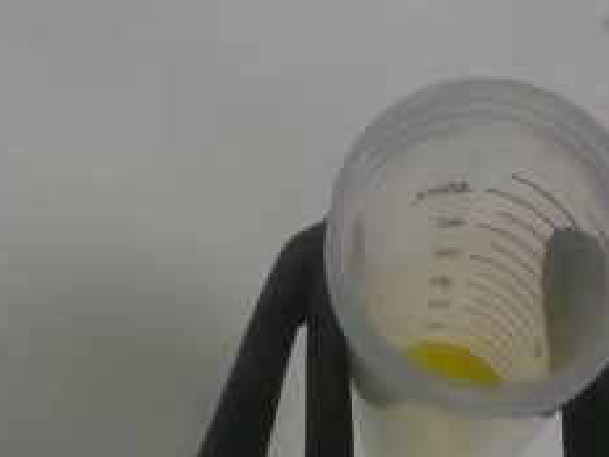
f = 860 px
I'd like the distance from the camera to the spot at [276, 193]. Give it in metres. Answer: 0.328m
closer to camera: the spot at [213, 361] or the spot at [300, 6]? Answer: The spot at [213, 361]
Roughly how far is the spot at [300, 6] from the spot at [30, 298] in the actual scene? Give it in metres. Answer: 0.157m
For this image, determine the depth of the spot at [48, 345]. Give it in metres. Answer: 0.305m
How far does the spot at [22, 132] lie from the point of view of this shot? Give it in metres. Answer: 0.335m
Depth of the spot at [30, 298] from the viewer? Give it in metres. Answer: 0.311m
